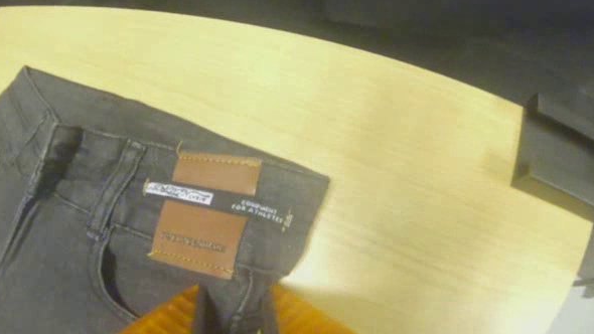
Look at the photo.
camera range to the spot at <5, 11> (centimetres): 28.1
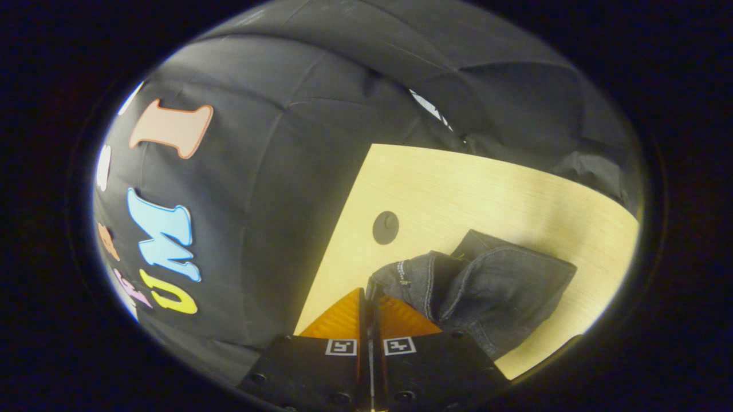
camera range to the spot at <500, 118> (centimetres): 32.3
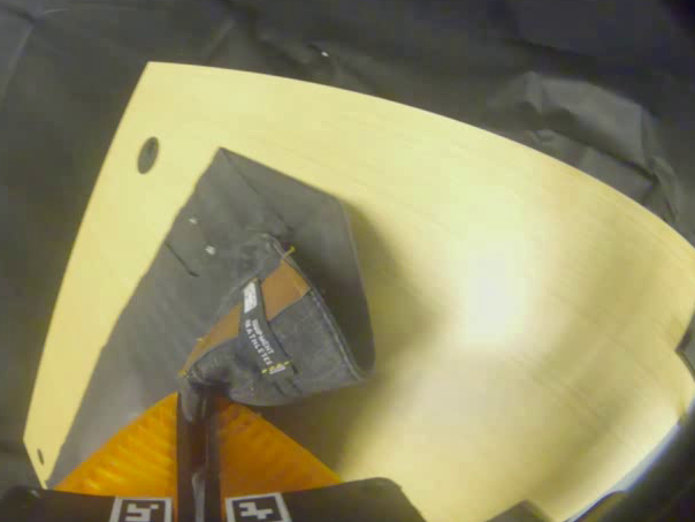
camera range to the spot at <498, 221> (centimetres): 19.3
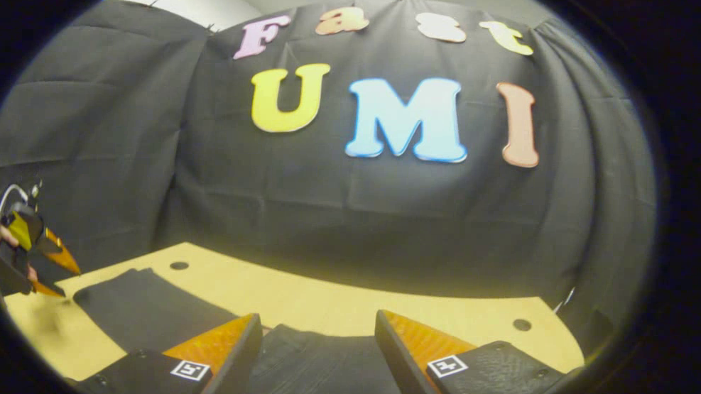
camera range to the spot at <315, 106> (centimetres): 75.2
